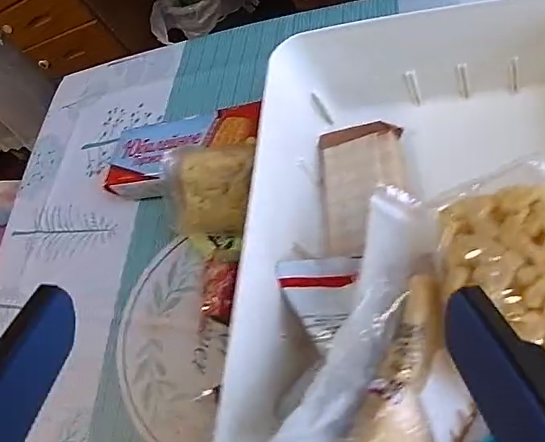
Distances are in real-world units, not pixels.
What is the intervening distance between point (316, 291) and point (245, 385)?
6.9 centimetres

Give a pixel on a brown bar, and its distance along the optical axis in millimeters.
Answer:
(363, 174), 334 millimeters

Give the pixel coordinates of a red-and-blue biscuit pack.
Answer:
(153, 158)

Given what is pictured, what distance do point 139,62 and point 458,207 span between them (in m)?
0.42

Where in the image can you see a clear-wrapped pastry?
(391, 435)

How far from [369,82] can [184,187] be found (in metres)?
0.15

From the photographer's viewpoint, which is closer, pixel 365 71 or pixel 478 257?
pixel 478 257

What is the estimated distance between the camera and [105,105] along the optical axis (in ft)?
1.71

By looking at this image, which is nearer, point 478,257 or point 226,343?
point 478,257

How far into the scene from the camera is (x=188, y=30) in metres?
1.32

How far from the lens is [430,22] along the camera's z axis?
0.931 ft

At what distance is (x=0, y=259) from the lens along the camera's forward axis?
0.49 metres

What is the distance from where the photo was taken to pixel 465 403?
0.719ft

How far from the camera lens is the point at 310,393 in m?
0.23

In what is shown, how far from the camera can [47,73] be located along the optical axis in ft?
4.56

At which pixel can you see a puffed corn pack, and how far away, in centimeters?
(504,266), 19.7 centimeters

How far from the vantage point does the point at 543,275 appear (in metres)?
0.18

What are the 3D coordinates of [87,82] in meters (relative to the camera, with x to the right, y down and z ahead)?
(-0.228, -0.166, 0.558)

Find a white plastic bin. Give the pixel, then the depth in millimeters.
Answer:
[459,29], 284 millimeters

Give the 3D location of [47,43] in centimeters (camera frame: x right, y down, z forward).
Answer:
(-65.1, -49.7, 124.6)

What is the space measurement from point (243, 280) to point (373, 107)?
7.26 inches

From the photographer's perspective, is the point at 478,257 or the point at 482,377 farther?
the point at 478,257
